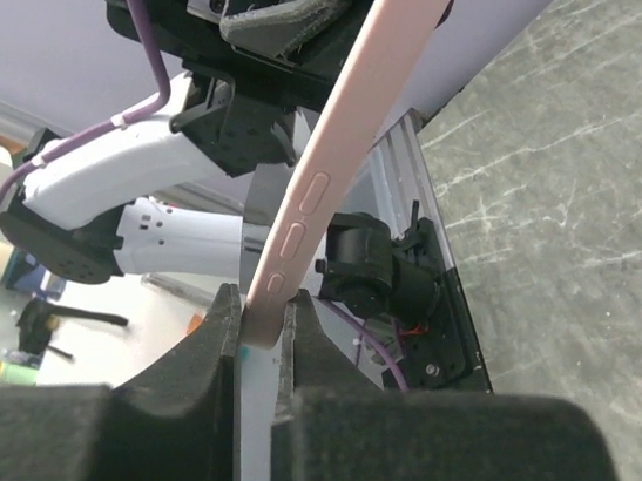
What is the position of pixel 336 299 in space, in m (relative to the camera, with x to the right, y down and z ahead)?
(0.014, 0.057, 0.496)

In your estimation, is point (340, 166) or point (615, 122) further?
point (615, 122)

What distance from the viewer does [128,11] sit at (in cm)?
24.4

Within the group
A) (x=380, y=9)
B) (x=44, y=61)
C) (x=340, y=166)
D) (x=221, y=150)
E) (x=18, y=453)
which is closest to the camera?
(x=18, y=453)

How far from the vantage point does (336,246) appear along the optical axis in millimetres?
486

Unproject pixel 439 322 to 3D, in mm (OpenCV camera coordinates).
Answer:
(120, 83, 530)

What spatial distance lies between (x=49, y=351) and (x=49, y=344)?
0.038m

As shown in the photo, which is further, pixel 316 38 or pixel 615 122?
pixel 615 122

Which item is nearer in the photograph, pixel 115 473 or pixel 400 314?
pixel 115 473

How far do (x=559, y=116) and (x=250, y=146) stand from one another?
351 mm

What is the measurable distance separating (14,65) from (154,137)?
444 mm

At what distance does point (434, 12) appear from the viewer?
86 millimetres

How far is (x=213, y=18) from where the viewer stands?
6.93 inches

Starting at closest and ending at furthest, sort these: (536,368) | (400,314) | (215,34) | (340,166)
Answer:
(340,166)
(215,34)
(536,368)
(400,314)

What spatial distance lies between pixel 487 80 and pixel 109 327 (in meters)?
2.508

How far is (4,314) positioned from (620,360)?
298.4cm

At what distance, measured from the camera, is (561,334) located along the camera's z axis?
429 mm

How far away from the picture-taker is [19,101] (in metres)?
0.666

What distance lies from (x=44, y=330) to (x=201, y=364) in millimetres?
2770

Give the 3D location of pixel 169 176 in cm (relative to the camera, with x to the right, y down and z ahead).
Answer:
(-10.8, -4.5, 35.5)

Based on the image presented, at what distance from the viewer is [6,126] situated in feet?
2.186

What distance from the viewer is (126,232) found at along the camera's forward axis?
0.451 meters

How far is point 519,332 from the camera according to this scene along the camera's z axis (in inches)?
18.19
